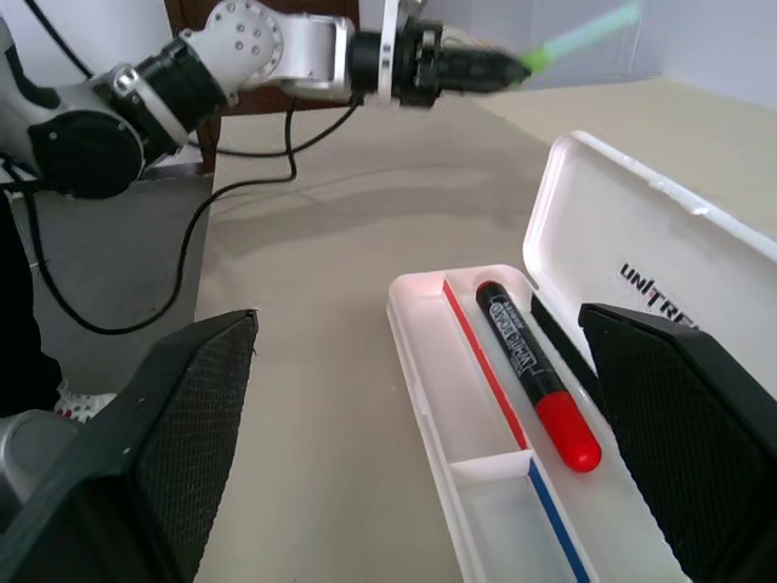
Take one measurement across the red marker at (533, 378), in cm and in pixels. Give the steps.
Physical size ≈ 1.8 cm
Edge pixels: (522, 385), (553, 368)
Size in the image = √((553 - 522)² + (385 - 368)²) = 35 px
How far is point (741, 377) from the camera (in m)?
0.068
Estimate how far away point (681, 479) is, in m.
0.070
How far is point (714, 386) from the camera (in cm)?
6.5
